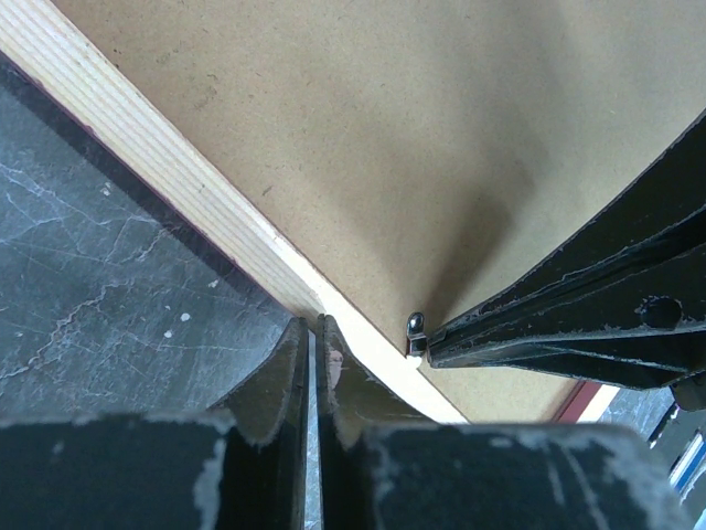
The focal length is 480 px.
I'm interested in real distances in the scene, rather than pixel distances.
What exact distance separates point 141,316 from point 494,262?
0.447ft

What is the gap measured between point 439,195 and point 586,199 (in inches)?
3.32

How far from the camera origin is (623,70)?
21.5cm

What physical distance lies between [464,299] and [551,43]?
0.10 m

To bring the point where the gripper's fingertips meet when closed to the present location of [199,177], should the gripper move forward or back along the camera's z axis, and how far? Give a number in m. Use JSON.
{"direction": "back", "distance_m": 0.027}

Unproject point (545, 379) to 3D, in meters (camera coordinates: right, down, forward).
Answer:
(0.093, 0.056, 0.240)

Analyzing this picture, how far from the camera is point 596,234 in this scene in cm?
14.0

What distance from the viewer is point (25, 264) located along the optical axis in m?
0.12

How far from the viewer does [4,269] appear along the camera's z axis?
0.392 ft

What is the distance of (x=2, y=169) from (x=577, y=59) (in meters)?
0.21

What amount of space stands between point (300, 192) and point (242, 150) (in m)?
0.02

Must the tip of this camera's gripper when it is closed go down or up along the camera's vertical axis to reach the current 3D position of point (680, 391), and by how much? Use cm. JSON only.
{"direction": "down", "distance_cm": 2.3}

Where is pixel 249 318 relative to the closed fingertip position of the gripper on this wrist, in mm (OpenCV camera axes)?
(-22, -1, 10)

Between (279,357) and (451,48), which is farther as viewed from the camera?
(451,48)

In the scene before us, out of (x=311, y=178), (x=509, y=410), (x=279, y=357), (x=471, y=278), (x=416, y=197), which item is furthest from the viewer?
(x=509, y=410)

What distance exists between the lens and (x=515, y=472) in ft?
0.10

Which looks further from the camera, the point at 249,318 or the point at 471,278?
the point at 471,278

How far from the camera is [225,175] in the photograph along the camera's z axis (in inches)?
5.35

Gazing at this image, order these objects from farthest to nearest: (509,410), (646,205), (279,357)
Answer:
1. (509,410)
2. (646,205)
3. (279,357)

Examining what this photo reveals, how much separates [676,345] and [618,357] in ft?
0.06

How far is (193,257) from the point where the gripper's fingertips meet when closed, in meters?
0.04

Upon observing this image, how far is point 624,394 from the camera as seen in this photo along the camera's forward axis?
0.962ft

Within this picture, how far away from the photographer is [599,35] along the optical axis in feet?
0.67

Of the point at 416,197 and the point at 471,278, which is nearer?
the point at 416,197

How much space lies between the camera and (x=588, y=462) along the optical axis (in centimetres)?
3.3

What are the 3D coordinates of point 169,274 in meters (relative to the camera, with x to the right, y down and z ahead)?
(-0.056, 0.003, 0.142)

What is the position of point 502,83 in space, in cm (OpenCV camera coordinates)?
(5.5, -6.7, 18.1)
